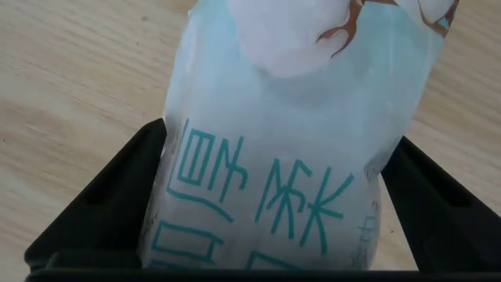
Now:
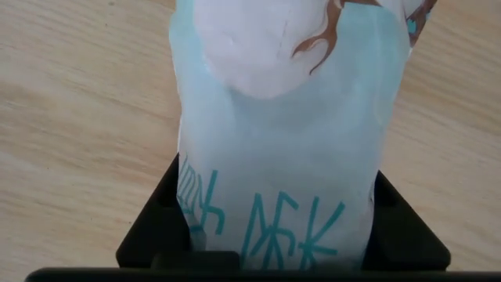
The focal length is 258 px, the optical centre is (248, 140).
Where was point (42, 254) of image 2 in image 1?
out of view
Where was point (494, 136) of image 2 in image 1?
out of view
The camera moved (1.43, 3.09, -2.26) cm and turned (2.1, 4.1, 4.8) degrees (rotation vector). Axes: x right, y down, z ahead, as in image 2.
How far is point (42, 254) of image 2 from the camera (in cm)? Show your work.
In image 1: out of view, so can't triangulate
Estimated depth ≈ 17.2 cm
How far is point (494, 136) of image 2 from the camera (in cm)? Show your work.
In image 1: out of view, so can't triangulate
Estimated depth ≈ 21.0 cm
